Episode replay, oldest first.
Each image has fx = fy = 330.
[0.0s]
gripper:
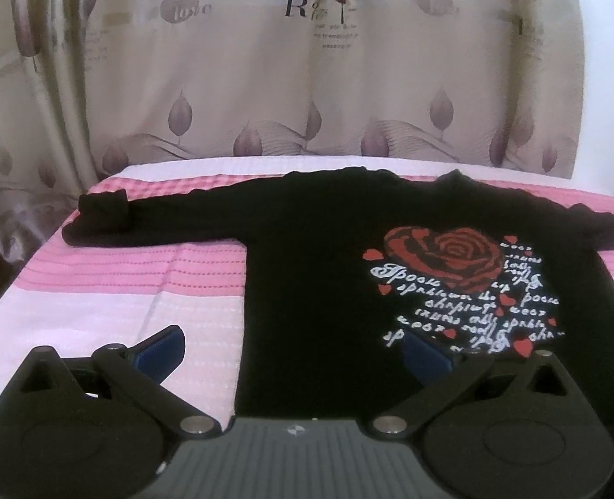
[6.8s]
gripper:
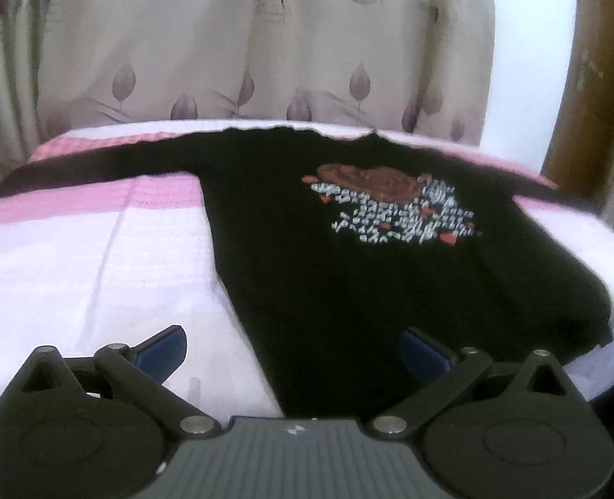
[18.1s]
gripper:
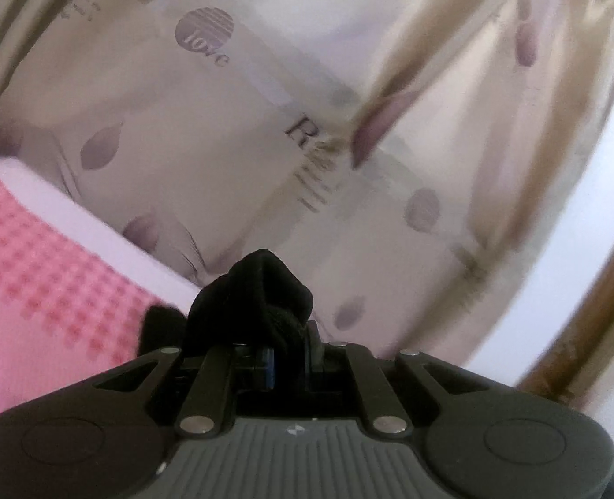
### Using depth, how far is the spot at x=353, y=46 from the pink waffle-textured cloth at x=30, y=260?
505 mm

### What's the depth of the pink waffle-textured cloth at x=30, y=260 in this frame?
256 mm

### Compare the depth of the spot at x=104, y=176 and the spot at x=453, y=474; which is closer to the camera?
the spot at x=453, y=474

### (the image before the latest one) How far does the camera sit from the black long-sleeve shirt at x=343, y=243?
293 mm

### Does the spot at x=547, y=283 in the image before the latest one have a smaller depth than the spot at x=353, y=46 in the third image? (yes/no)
yes

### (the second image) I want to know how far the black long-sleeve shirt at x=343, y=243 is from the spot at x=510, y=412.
245 mm

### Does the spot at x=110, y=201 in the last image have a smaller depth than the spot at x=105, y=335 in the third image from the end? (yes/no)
no

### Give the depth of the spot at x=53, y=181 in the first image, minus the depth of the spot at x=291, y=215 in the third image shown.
132 mm

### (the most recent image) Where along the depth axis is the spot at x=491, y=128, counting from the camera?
512 mm

